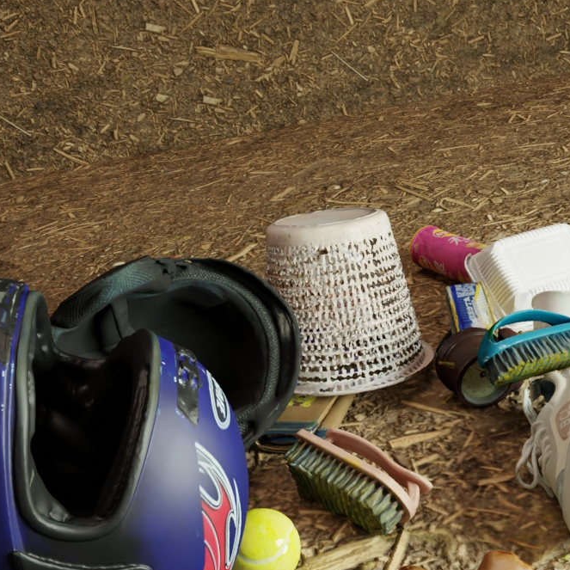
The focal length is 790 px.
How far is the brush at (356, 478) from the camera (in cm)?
75.0
